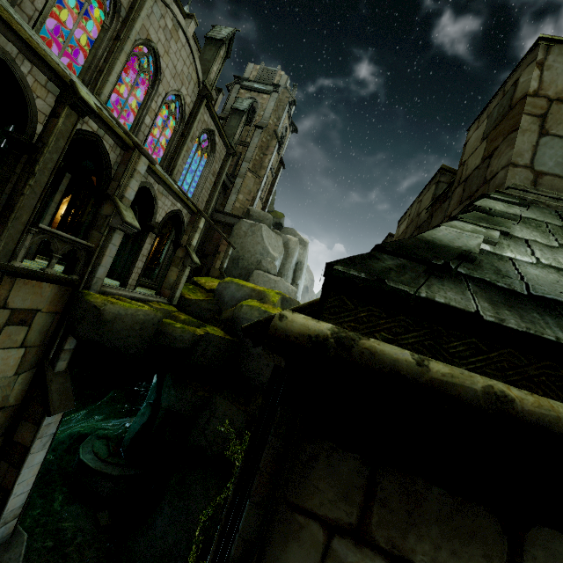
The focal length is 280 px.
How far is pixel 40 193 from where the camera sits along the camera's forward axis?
7.94 meters

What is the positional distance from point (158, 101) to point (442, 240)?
18170 mm

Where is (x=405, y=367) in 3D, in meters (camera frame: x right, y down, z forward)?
(0.43, 0.30, 0.97)

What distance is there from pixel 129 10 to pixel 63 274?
11621 millimetres

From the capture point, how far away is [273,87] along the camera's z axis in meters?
28.0

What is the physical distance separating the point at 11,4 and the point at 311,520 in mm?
14510

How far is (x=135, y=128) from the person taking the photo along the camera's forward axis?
14344 mm

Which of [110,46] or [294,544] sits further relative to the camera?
[110,46]

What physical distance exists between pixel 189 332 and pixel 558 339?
12960 millimetres

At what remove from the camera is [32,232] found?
799 cm

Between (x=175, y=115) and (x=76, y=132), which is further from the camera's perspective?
(x=175, y=115)

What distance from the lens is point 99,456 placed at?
1484 cm

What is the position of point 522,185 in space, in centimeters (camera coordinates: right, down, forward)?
(221, -88, 258)

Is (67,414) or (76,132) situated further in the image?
(67,414)

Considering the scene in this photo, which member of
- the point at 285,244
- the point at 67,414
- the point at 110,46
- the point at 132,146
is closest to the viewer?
the point at 132,146

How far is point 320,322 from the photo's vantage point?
3.46 feet

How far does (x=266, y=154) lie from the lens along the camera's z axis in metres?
28.1

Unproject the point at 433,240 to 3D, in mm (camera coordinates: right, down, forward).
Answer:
(877, -236, 1626)

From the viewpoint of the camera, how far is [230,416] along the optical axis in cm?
1269

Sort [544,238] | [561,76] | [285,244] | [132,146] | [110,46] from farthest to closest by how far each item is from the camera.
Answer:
[285,244] > [110,46] > [132,146] > [561,76] > [544,238]

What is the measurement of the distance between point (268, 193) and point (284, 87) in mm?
10587

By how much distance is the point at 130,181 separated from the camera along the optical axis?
10.6 metres

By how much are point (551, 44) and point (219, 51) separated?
2105cm
